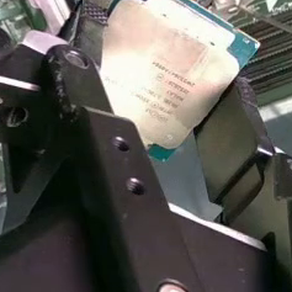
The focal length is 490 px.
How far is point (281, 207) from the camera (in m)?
0.105
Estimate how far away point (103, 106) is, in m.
0.103
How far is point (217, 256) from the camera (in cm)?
8.7
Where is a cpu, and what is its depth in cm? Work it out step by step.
Position in the image: (173, 76)
Opposite edges: (103, 33), (214, 104)
Size in pixels = √((214 − 103)² + (104 − 33)²) = 132 px
Real size ≈ 4.2 cm
Distance from the camera = focal length × real size ÷ size in pixels = 490 × 4.2 ÷ 132 = 15.6 cm
